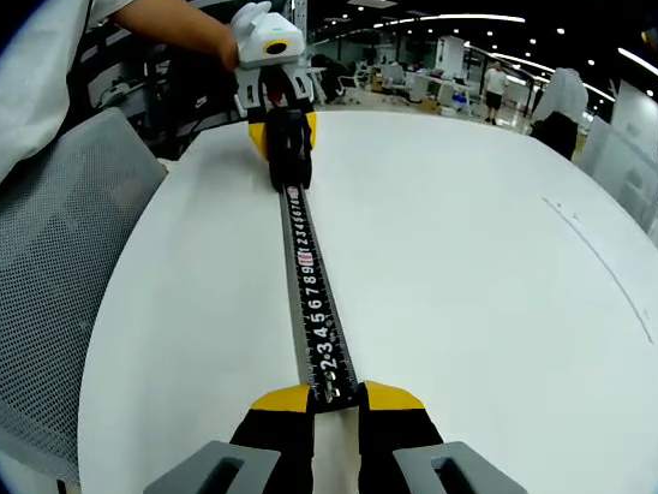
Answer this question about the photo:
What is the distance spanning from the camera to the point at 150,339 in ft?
0.449

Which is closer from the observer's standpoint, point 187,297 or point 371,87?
point 187,297

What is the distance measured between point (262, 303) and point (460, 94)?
5.108 metres

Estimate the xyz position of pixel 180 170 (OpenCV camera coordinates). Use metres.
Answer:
(-0.241, -0.126, 0.350)

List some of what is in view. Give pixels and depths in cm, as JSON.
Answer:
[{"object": "blade", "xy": [309, 292], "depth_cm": 15.9}, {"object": "case", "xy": [289, 146], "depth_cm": 25.8}]

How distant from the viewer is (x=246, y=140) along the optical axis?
0.442 metres

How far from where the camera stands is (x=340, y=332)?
0.452 ft

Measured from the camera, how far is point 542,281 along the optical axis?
167 mm

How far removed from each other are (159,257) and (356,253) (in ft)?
0.566

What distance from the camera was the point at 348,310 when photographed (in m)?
0.158

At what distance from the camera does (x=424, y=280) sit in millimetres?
173

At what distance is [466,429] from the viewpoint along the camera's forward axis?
9.8 cm

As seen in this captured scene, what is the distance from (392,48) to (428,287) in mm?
5959

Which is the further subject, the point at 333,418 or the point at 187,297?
the point at 187,297

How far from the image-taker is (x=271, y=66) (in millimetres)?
270

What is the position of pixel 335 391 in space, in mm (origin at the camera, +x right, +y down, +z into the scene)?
(3, 68, 106)

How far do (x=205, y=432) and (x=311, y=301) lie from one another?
10.3 centimetres

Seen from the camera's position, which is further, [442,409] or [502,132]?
[502,132]
